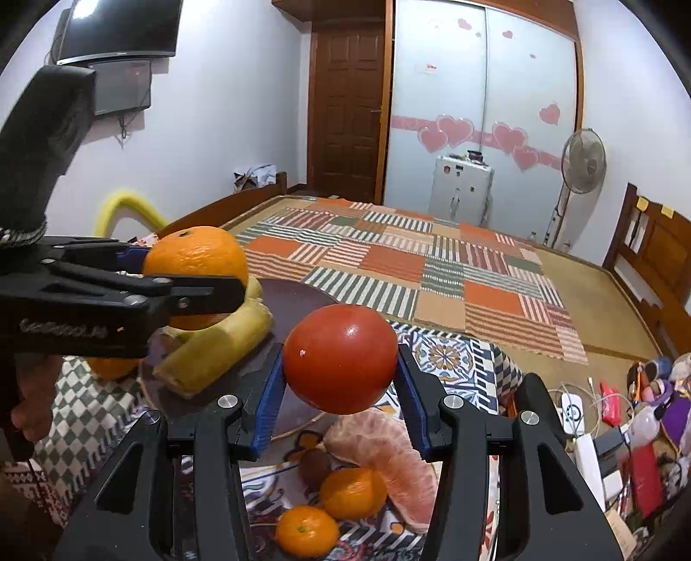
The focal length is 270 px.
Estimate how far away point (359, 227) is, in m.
1.01
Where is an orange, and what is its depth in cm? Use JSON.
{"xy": [200, 250], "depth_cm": 12.0}
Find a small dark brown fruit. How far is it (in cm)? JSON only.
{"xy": [315, 464], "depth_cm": 14.6}
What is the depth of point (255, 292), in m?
0.25
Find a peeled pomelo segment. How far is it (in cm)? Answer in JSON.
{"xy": [370, 439], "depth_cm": 15.1}
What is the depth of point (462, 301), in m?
0.63
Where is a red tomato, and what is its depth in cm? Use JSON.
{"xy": [339, 355], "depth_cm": 9.0}
